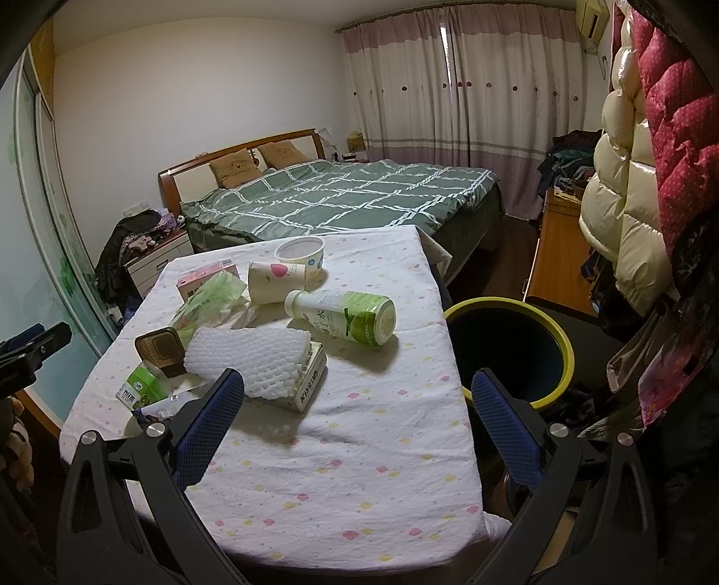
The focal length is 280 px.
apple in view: False
box (x, y): [305, 383]
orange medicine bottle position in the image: Not in view
